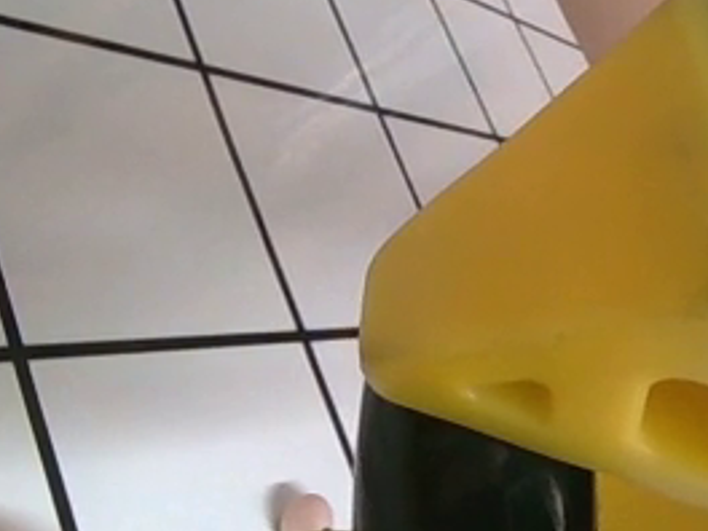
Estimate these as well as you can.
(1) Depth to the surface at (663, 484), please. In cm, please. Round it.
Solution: That's 8 cm.
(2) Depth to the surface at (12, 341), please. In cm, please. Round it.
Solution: That's 26 cm.
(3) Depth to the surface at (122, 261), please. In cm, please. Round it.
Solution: That's 30 cm.
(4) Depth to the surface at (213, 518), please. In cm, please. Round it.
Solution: That's 28 cm.
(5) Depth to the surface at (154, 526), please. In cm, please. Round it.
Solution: That's 26 cm.
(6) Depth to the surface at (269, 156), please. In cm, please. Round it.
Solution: That's 37 cm.
